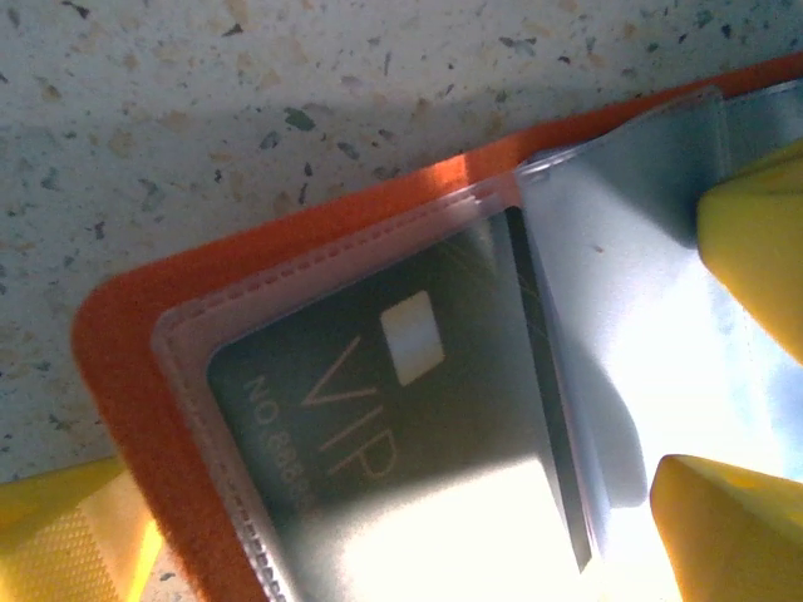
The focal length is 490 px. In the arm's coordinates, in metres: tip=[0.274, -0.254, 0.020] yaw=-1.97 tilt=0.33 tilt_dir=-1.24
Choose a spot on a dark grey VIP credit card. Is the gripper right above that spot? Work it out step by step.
Dark grey VIP credit card: at (380, 354)
Spot straight below the gripper: (408, 479)
Offset right in the picture ≈ -0.009 m
Offset up in the picture ≈ 0.034 m
Picture right, in the arm's axes = (cos(yaw), sin(yaw)) = (cos(-1.97), sin(-1.97)) = (-0.389, -0.921)
Picture up, in the arm's axes = (-sin(yaw), cos(yaw)) = (0.921, -0.389)
Move = offset right × picture right + offset up × picture up = -0.009 × (-0.389, -0.921) + 0.034 × (0.921, -0.389) = (0.035, -0.005) m
Target = tip + move = (0.274, -0.254) + (0.035, -0.005) = (0.309, -0.259) m
Distance to move = √(0.035² + (-0.005)²) = 0.035 m
Lined up (within 0.02 m)? 0.035 ≥ 0.02, so no
